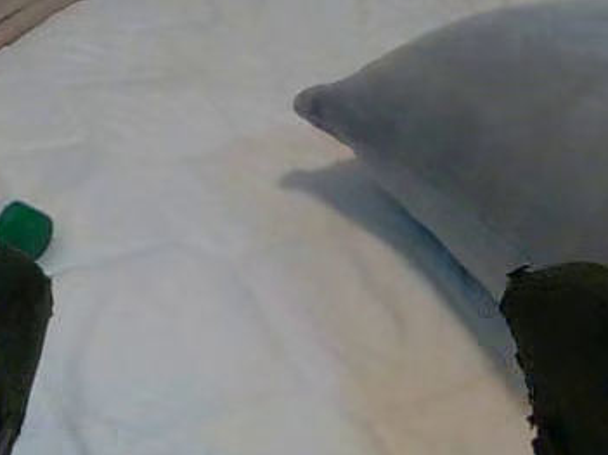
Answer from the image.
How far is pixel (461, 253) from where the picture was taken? About 37.0 centimetres.
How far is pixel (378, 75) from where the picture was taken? About 39.3 centimetres.
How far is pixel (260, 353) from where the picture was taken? About 34.2 centimetres.
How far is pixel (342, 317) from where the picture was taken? About 37.0 centimetres.
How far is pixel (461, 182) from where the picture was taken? About 34.9 centimetres.
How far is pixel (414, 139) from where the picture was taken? About 37.0 centimetres.
